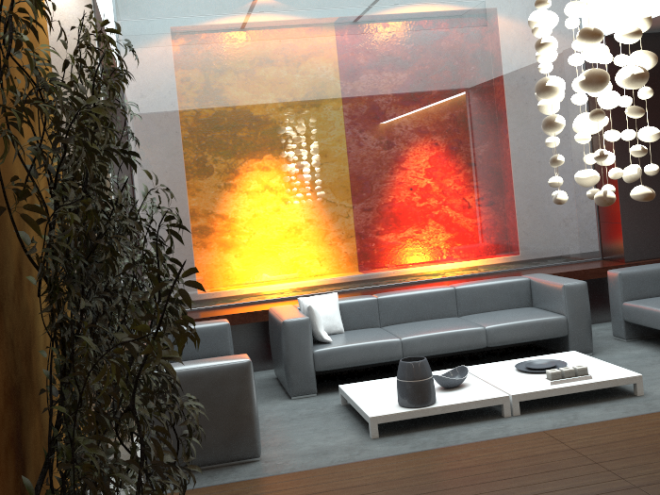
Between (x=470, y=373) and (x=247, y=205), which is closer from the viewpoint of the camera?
(x=470, y=373)

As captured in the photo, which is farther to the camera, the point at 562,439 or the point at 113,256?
the point at 562,439

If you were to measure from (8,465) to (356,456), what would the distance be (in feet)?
10.3

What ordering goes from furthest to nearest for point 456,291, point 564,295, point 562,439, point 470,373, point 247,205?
1. point 247,205
2. point 456,291
3. point 564,295
4. point 470,373
5. point 562,439

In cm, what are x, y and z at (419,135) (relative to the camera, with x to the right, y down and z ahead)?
(95, -119, 884)

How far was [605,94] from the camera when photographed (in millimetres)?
4248

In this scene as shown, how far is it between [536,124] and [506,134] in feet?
1.20

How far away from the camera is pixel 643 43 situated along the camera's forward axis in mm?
8781

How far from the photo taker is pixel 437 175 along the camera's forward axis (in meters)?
8.90

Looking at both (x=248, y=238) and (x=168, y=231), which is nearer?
(x=168, y=231)

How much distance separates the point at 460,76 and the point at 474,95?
0.25 m

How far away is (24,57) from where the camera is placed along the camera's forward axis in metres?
3.61

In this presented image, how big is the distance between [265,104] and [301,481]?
4575 millimetres

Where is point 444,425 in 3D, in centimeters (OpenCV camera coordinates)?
(78, 122, 578)

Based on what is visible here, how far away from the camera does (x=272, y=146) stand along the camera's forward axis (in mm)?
8534

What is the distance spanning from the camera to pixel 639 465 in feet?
15.3

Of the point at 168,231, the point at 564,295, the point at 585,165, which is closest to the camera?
the point at 168,231

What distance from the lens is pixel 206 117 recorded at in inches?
330

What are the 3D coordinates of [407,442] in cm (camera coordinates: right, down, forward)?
(51, 127, 549)

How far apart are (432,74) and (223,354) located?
381 centimetres

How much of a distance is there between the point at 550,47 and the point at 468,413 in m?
2.88

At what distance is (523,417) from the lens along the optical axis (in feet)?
19.0

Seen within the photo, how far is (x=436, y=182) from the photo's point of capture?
8.90 meters
